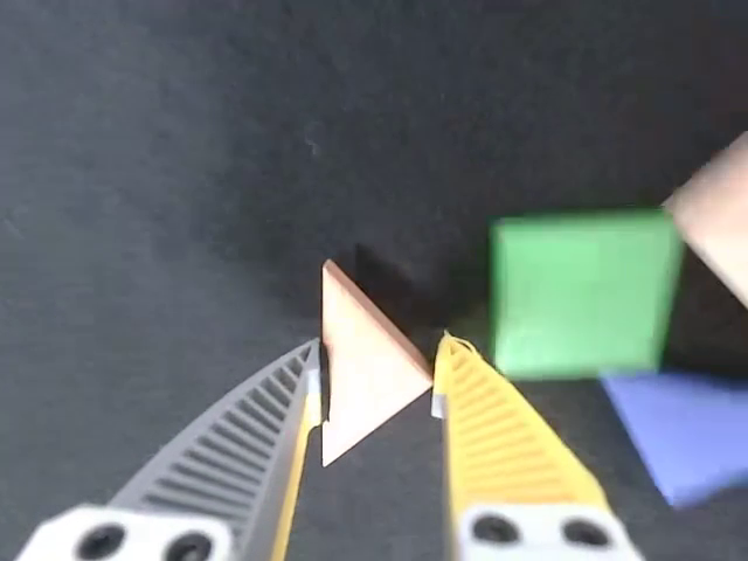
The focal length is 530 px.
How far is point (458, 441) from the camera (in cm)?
9.4
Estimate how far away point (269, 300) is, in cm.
11.6
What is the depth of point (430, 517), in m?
0.143
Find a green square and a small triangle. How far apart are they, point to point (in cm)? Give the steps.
Green square: pixel (582, 285), depth ≈ 10.6 cm
Small triangle: pixel (378, 368), depth ≈ 11.4 cm
Offset in the image plane ≈ 4.4 cm
Depth offset = 11.4 - 10.6 = 0.8 cm
Total distance = √(offset in the image plane² + depth offset²) = √(4.4² + 0.8²) = 4.5 cm
